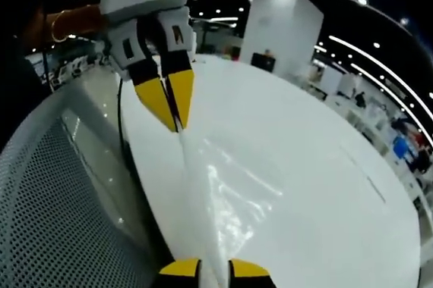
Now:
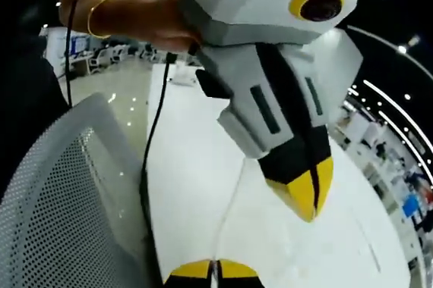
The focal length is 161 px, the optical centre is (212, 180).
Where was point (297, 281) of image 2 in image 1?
[303, 211]
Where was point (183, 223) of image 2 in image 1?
[172, 175]
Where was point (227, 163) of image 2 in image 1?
[204, 121]
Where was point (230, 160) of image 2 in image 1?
[206, 118]
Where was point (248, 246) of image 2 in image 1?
[241, 184]
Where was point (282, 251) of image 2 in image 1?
[277, 184]
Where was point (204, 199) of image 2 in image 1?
[188, 152]
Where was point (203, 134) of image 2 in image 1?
hidden
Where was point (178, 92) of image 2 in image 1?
hidden
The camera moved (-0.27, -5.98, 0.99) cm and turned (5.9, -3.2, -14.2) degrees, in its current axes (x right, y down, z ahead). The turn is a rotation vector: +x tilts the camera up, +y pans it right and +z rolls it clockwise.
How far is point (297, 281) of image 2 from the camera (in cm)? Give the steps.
Match in image 1: (303, 211)
Lens distortion: too large to triangulate
Estimated depth: about 20.3 cm
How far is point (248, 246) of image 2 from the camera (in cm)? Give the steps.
Match in image 1: (241, 184)
Lens distortion: too large to triangulate
Estimated depth: about 23.2 cm
